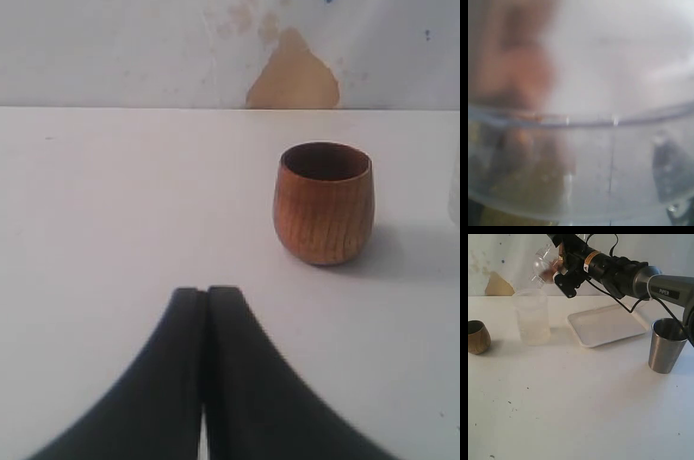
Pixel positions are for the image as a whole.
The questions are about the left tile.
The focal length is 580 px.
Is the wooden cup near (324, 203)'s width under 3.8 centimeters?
No.
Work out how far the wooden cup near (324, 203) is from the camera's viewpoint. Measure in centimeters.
About 41.4 centimeters.
